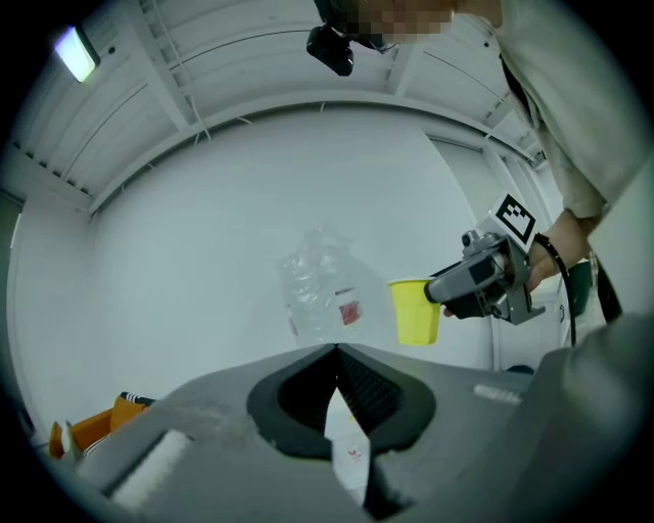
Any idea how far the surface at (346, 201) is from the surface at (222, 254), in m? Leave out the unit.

0.616

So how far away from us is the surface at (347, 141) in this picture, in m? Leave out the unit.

0.782

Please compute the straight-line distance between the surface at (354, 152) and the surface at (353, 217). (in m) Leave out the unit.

0.436

